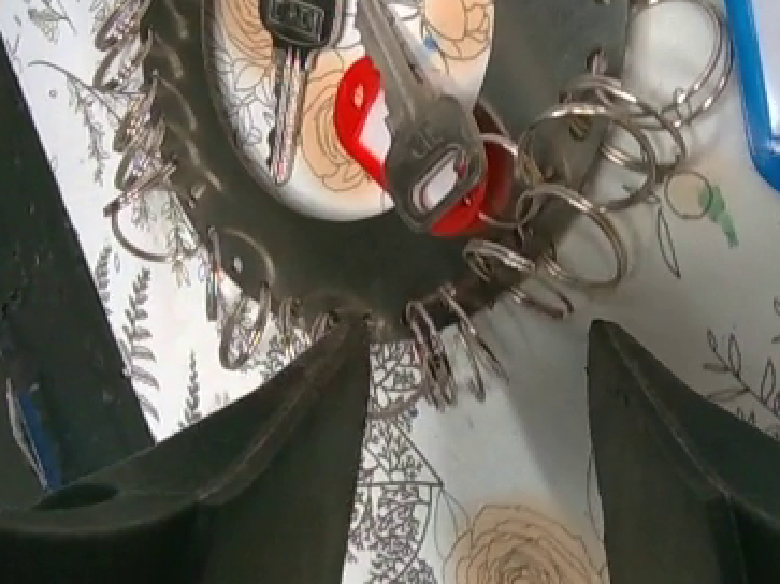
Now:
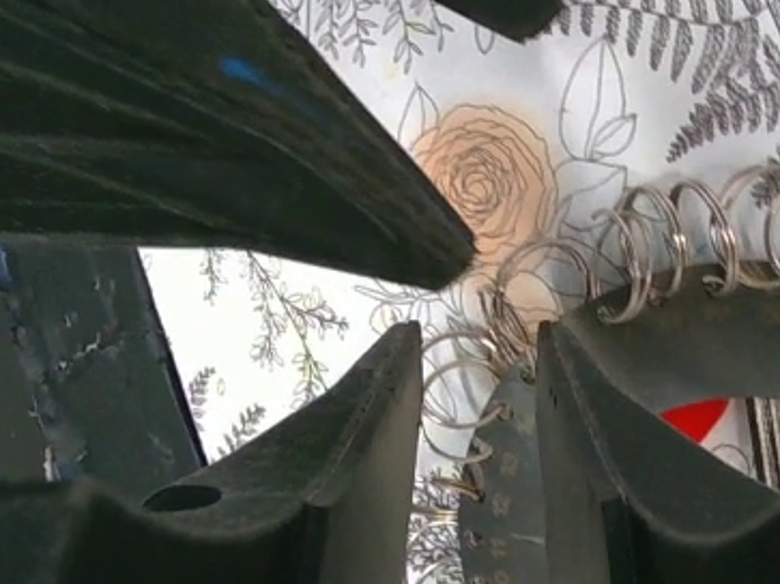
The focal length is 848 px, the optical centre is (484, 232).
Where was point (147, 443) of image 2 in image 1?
[78, 347]
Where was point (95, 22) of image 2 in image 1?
moved
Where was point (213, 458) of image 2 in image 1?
[123, 340]
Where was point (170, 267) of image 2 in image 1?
[72, 162]
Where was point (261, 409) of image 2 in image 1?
[150, 274]
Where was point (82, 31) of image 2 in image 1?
moved
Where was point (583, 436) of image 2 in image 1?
on the gripper
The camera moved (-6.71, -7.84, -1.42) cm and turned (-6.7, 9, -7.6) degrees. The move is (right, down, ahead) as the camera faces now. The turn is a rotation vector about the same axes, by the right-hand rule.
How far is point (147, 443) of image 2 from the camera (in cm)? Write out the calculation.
Same point in image 1: (78, 347)
Lens distortion: small
Without the rotation = (78, 347) rotated by (6.7, -9, 7.6) degrees = (-104, 185)
Disparity in y = 185 - 443 = -258 px
Pixels from centre = 185 - 232 = -47 px
Depth = (focal length * move down - pixels from centre * move ahead) / disparity = (848 * (-7.84) - (-47) * (-1.42)) / (-258) = (-6648.32 - 66.74) / (-258) = -6715.06 / (-258) = 26.0 cm
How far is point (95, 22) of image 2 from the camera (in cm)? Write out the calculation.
Same point in image 1: it moved, so can't triangulate
Depth by eye ~ 6.2 cm
